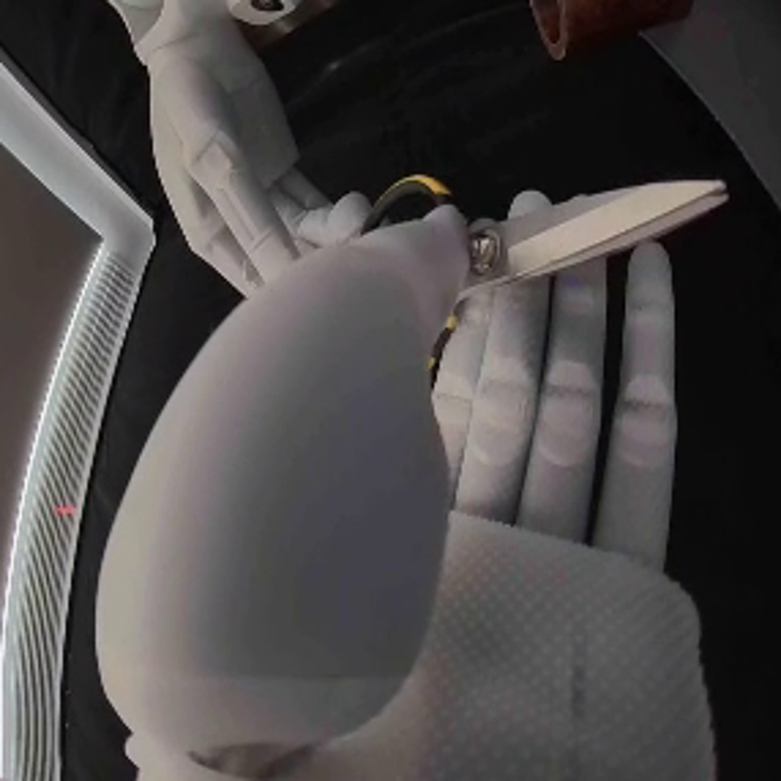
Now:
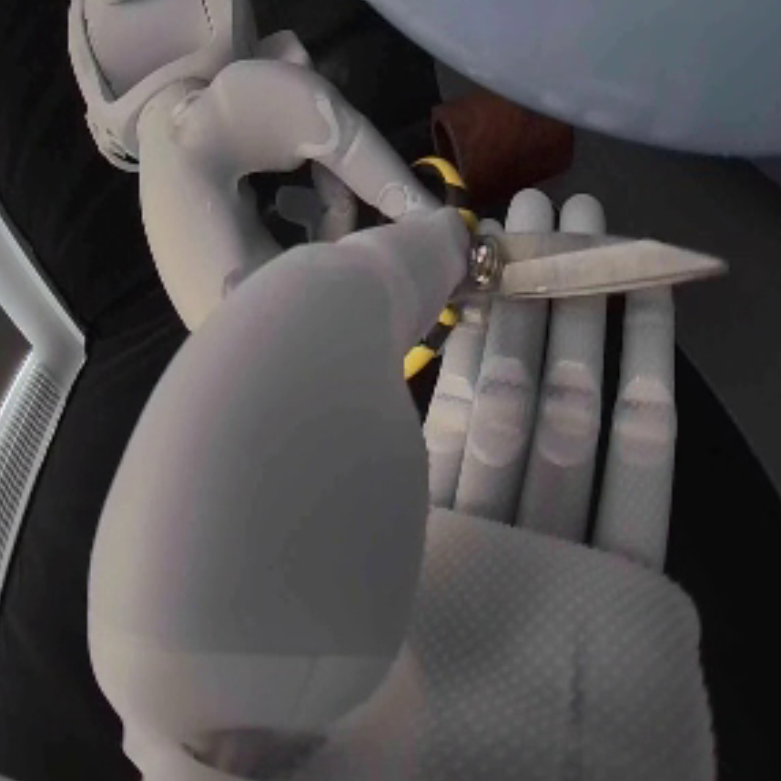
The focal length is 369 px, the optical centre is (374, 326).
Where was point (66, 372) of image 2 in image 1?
[138, 257]
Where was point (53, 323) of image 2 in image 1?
[120, 211]
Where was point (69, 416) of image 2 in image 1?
[144, 299]
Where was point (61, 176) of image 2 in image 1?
[111, 68]
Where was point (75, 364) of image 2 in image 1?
[145, 247]
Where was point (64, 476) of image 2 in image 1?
[143, 356]
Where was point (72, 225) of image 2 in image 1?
[128, 113]
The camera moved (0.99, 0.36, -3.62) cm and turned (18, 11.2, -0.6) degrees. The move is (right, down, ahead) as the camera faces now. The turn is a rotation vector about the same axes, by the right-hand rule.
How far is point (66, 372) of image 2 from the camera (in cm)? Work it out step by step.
Same point in image 1: (138, 257)
Lens distortion: too large to triangulate
Depth ~ 122.4 cm
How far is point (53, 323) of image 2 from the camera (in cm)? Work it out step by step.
Same point in image 1: (120, 211)
Lens distortion: too large to triangulate
Depth ~ 118.8 cm
